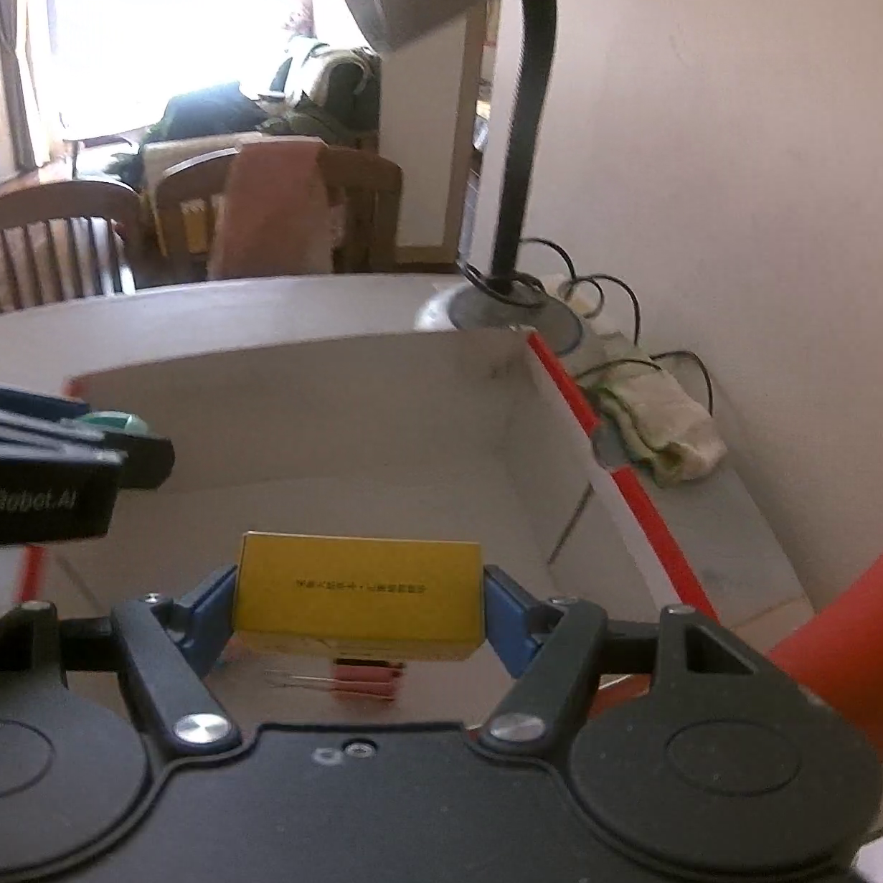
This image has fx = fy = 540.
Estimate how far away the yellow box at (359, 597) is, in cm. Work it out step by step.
Actual size ≈ 5.9 cm
Edges: (236, 592), (482, 603)
Apparent size = √((482 - 236)² + (603 - 592)²) = 246 px
Depth = focal length · actual size / apparent size = 540 · 5.9 / 246 = 13.0 cm
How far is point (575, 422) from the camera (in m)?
0.258
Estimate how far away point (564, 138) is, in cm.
62.6
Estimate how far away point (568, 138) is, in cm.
61.8
